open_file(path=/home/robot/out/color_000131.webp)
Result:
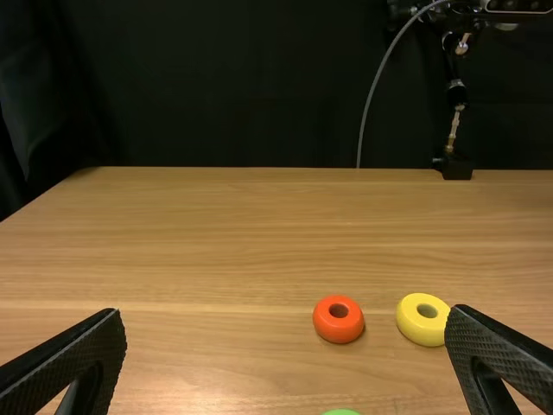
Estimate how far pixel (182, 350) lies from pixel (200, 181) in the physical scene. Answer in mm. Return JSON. {"result_mm": 347}
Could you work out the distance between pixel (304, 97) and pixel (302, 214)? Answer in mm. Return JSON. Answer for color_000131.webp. {"result_mm": 276}
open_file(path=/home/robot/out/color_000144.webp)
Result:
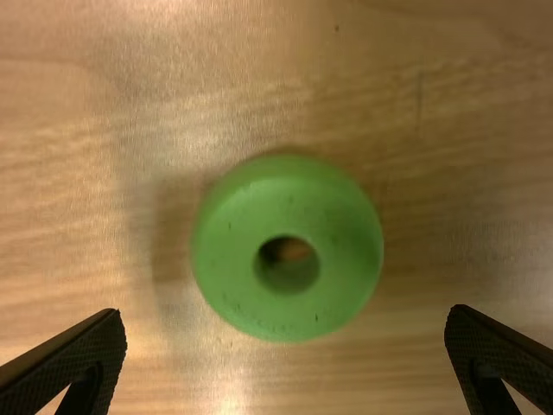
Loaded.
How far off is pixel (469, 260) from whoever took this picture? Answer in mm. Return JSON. {"result_mm": 106}
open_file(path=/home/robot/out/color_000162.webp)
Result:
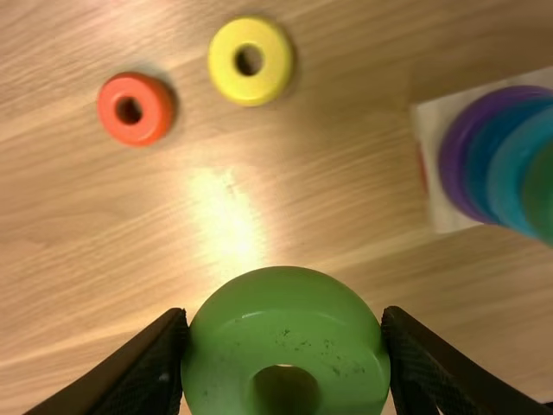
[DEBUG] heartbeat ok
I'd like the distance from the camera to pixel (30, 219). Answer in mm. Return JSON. {"result_mm": 241}
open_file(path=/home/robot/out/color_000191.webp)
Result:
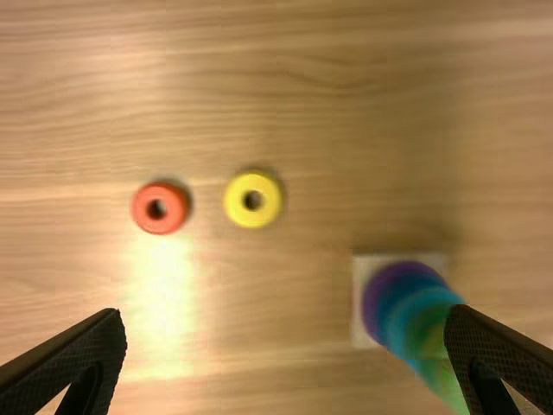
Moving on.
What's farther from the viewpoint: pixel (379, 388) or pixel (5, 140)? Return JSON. {"result": "pixel (379, 388)"}
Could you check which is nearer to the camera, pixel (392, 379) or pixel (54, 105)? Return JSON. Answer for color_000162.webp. {"result": "pixel (392, 379)"}
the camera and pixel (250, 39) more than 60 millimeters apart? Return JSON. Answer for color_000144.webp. {"result": true}
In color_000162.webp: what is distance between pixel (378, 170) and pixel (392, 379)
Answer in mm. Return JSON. {"result_mm": 161}
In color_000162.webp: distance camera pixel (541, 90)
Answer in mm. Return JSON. {"result_mm": 167}
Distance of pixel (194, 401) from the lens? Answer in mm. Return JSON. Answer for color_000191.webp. {"result_mm": 306}
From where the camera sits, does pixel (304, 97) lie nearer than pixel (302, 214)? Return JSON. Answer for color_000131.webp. {"result": false}
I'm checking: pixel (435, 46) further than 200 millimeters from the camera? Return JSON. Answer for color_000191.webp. {"result": true}
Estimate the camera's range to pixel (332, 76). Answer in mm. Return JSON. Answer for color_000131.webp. {"result_mm": 624}
